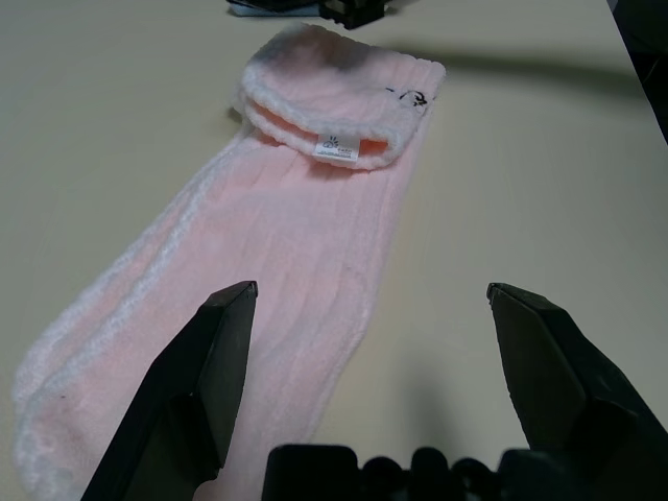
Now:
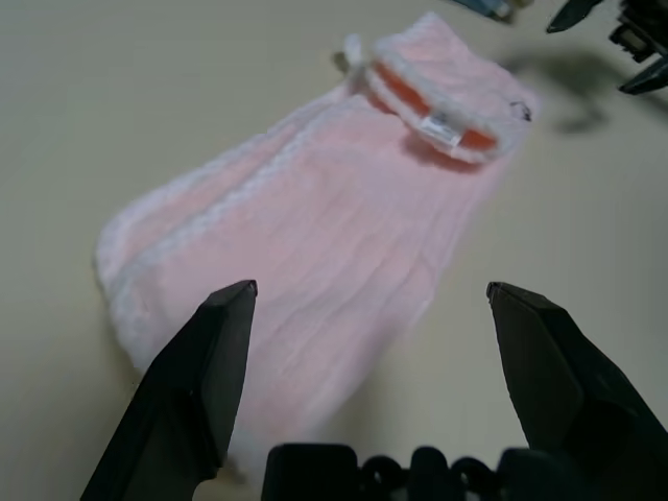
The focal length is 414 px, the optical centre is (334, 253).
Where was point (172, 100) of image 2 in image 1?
[69, 216]
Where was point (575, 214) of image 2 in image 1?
[507, 165]
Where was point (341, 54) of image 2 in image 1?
[232, 108]
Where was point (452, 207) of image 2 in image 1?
[371, 209]
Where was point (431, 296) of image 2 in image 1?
[370, 308]
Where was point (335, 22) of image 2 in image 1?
[218, 80]
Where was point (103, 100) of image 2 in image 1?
[1, 242]
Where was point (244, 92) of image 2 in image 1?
[139, 180]
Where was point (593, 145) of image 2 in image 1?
[507, 91]
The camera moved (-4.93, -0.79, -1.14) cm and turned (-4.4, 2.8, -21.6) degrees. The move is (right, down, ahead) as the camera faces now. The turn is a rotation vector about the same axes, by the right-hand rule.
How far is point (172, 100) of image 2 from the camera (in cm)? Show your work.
Match in image 1: (69, 216)
Lens distortion: small
Without the rotation = (69, 216) rotated by (4.4, -2.8, 21.6) degrees = (75, 78)
Disparity in x = 75 - 172 = -97 px
Pixels from centre = 75 - 334 = -259 px
Depth = (focal length · move right - pixels from centre · move ahead) / disparity = (414 · (-4.93) - (-259) · (-1.14)) / (-97) = (-2041.02 - 295.26) / (-97) = -2336.28 / (-97) = 24.1 cm
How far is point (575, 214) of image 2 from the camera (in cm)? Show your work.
Match in image 1: (507, 165)
Lens distortion: small
Without the rotation = (507, 165) rotated by (4.4, -2.8, 21.6) degrees = (512, 200)
Disparity in x = 512 - 575 = -63 px
Pixels from centre = 512 - 334 = 178 px
Depth = (focal length · move right - pixels from centre · move ahead) / disparity = (414 · (-4.93) - 178 · (-1.14)) / (-63) = (-2041.02 - (-202.92)) / (-63) = -1838.1 / (-63) = 29.2 cm
